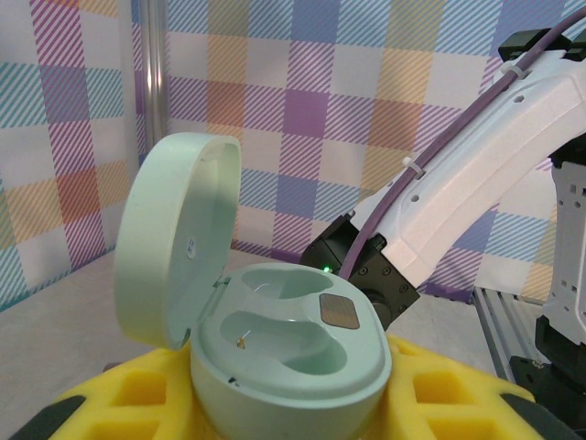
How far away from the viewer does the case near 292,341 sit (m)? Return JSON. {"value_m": 0.073}
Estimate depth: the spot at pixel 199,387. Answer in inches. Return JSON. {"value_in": 2.4}
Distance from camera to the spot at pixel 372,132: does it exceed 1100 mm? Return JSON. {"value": false}
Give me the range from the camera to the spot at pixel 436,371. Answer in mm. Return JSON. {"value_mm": 68}
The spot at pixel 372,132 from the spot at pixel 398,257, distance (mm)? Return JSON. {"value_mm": 509}
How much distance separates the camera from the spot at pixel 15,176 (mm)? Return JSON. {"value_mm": 537}
